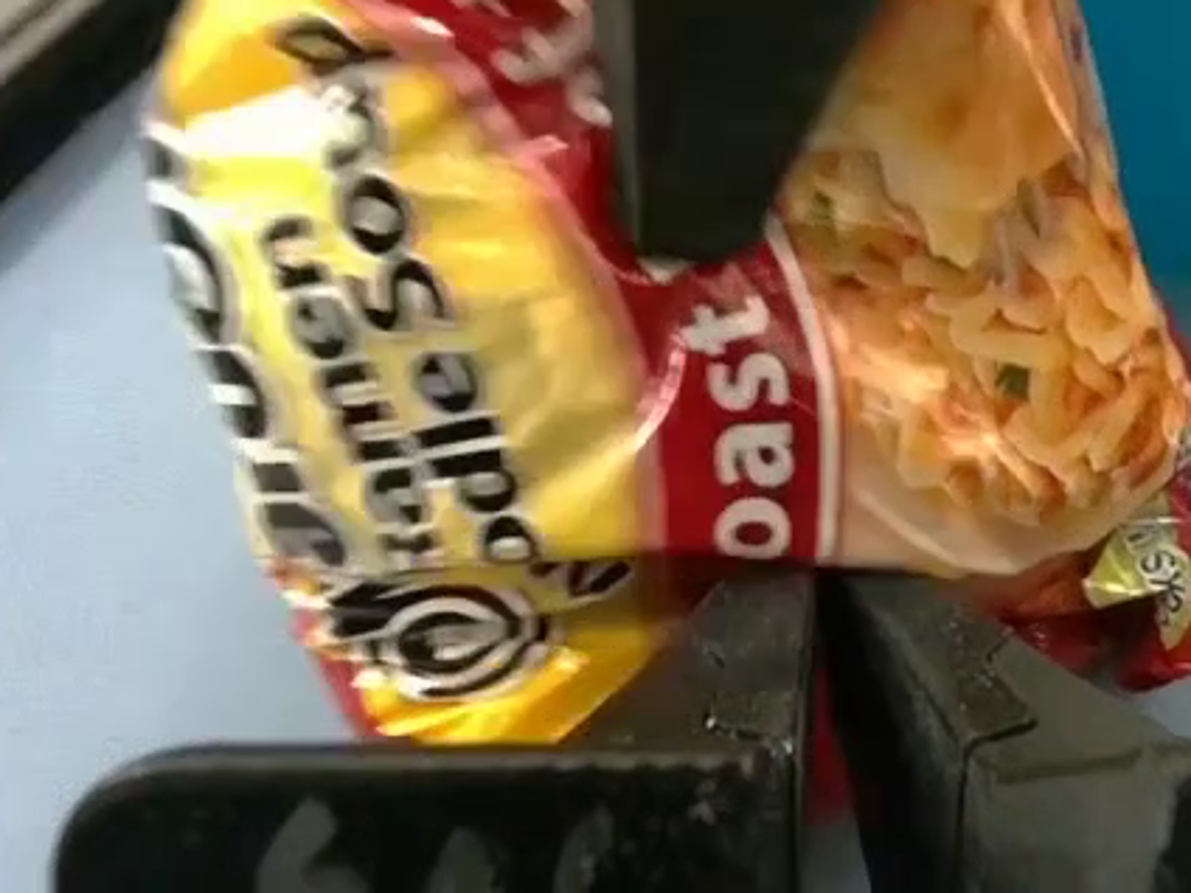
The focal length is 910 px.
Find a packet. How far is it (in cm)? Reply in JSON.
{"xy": [667, 363], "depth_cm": 8.1}
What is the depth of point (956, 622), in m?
0.076
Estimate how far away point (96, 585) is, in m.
0.133
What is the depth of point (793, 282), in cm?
8.2
